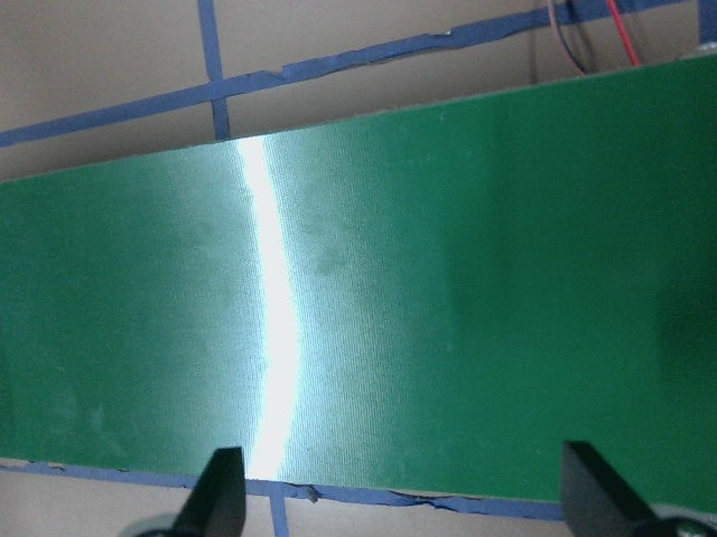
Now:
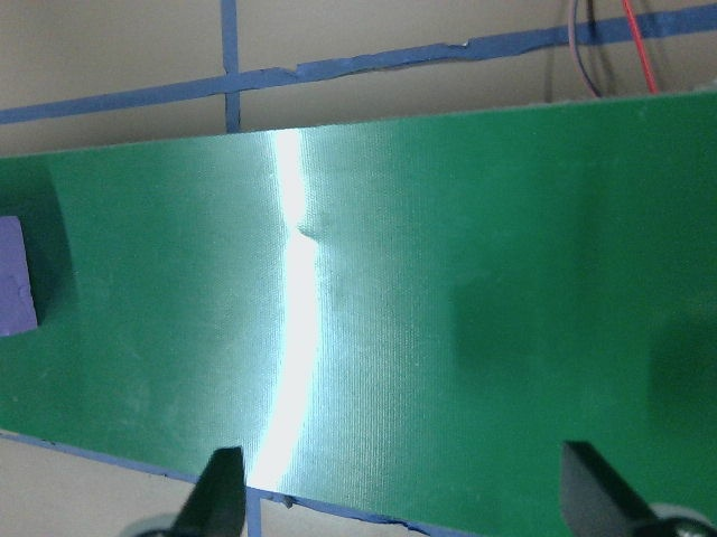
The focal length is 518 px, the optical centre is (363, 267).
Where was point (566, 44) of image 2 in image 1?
[547, 25]
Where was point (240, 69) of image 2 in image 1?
[224, 76]
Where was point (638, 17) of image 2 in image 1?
out of view
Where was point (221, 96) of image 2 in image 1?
[207, 104]
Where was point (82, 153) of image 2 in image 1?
[78, 172]
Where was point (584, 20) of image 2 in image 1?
[560, 1]
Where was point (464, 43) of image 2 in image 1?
[447, 31]
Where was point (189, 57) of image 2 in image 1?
[170, 67]
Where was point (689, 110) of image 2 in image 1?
[679, 76]
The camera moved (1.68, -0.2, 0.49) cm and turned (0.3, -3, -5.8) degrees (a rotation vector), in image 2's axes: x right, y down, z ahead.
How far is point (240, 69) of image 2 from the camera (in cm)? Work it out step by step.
Same point in image 1: (224, 76)
Lens distortion: small
Without the rotation = (224, 76) rotated by (-0.3, 3, 5.8) degrees = (272, 70)
Parallax in x = 272 - 240 = 32 px
Pixels from centre = 272 - 363 = -91 px
Depth = (focal length * move right - pixels from centre * move ahead) / parallax = (518 * 1.68 - (-91) * 0.49) / 32 = (870.24 - (-44.59)) / 32 = 914.83 / 32 = 28.6 cm
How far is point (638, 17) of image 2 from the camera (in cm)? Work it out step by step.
Same point in image 1: out of view, so can't triangulate
Depth: about 20.9 cm
